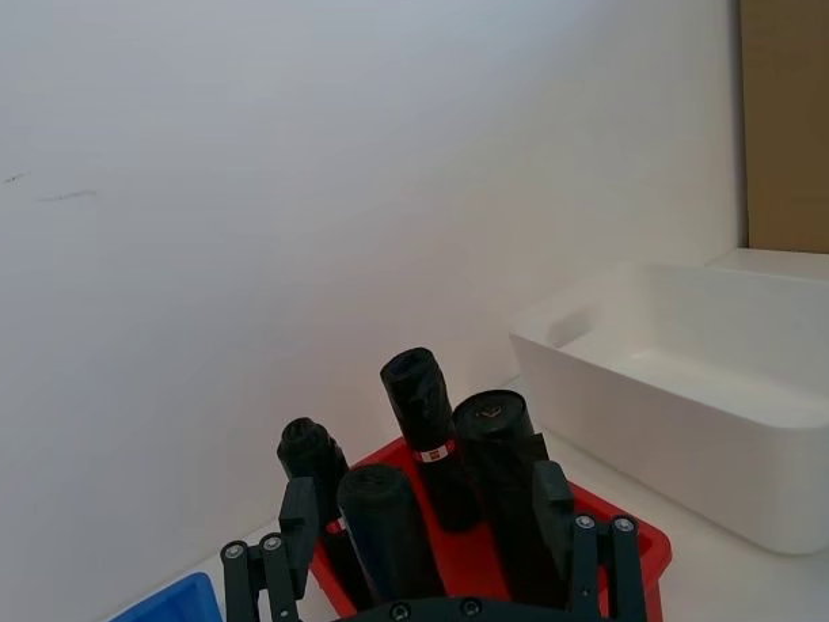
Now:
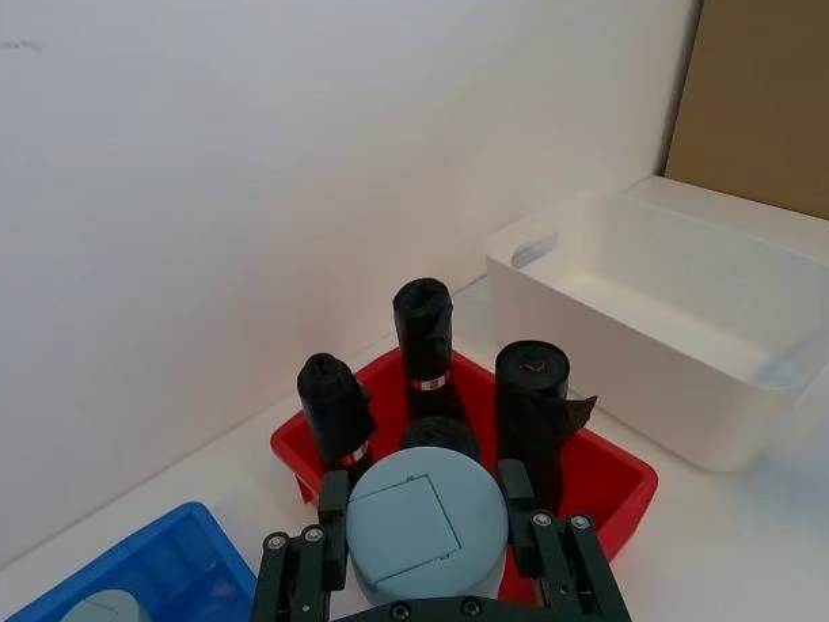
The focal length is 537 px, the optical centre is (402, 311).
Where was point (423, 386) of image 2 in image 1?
[424, 457]
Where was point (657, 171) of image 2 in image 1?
[741, 244]
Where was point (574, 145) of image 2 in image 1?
[620, 226]
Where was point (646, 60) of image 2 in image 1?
[688, 136]
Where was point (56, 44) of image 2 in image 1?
[107, 188]
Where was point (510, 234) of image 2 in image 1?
[540, 312]
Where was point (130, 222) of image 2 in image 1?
[167, 320]
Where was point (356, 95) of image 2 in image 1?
[363, 200]
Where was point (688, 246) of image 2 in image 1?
[737, 301]
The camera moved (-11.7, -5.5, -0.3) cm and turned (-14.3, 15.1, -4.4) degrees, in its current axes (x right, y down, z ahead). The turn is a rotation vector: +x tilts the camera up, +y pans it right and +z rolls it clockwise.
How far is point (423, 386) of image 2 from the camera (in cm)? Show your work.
Same point in image 1: (424, 457)
Lens distortion: small
Corrected for the turn = (424, 457) rotated by (14.3, -15.1, 4.4) degrees = (275, 317)
Shift in x = 275 - 423 = -148 px
Pixels from centre = 275 - 402 = -127 px
Depth = (focal length * move right - pixels from centre * move ahead) / shift = (537 * (-11.7) - (-127) * (-0.3)) / (-148) = (-6282.9 - 38.1) / (-148) = -6321 / (-148) = 42.7 cm
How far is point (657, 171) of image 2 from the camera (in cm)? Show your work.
Same point in image 1: (741, 244)
Lens distortion: small
Corrected for the turn = (741, 244) rotated by (14.3, -15.1, 4.4) degrees = (589, 137)
Shift in x = 589 - 657 = -68 px
Pixels from centre = 589 - 402 = 187 px
Depth = (focal length * move right - pixels from centre * move ahead) / shift = (537 * (-11.7) - 187 * (-0.3)) / (-68) = (-6282.9 - (-56.1)) / (-68) = -6226.8 / (-68) = 91.6 cm
